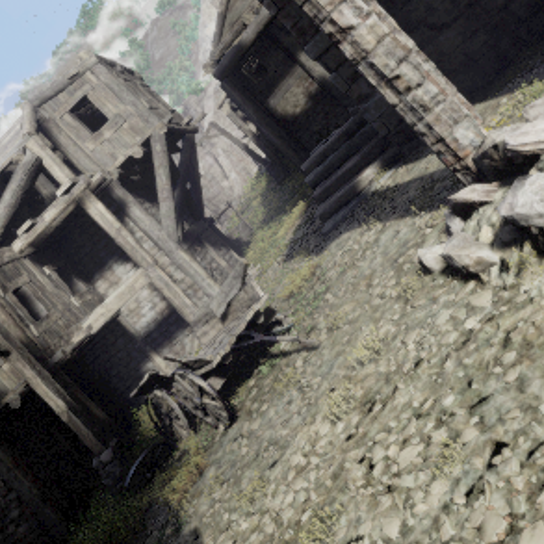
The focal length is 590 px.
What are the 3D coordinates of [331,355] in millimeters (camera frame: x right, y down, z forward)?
(722, 1073, 7996)

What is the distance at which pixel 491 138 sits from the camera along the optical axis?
680 centimetres

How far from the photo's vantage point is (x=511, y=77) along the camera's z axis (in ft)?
33.8

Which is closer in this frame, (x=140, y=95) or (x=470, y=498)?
(x=470, y=498)

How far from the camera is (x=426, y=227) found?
8.57 meters

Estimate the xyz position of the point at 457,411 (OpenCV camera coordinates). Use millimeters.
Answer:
(1424, 1084, 4979)

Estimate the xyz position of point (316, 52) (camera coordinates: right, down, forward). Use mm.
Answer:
(838, -4451, 12006)

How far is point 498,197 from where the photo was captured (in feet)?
22.1

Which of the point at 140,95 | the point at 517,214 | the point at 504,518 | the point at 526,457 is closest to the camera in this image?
the point at 504,518

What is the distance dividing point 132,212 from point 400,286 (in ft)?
34.5

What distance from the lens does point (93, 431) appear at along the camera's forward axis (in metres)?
11.5

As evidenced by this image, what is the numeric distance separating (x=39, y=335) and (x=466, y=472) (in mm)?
10918

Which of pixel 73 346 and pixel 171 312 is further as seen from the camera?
pixel 171 312

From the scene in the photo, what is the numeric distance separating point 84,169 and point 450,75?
32.5 feet

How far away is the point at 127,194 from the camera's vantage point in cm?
1655

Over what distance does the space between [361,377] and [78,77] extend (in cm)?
1299

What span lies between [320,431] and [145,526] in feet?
12.9

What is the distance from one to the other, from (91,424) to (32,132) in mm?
7381

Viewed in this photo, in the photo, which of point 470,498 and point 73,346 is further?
point 73,346

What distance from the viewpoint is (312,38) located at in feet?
39.3

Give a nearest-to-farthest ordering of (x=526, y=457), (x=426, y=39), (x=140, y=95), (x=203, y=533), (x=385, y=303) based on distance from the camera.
(x=526, y=457), (x=203, y=533), (x=385, y=303), (x=426, y=39), (x=140, y=95)

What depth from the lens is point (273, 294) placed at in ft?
44.2

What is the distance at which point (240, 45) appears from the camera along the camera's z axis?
21.0 meters
